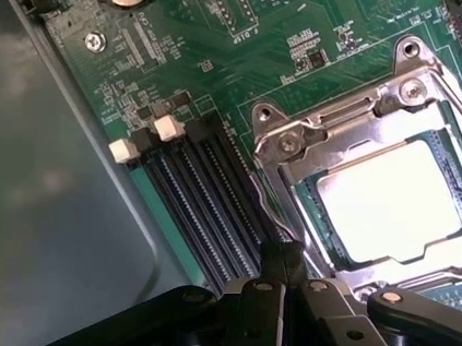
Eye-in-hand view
Based on the image, is the cpu more than 7.5 cm across? Reply YES or NO. NO
Does the cpu have to move left or right to be centred horizontally in the picture? left
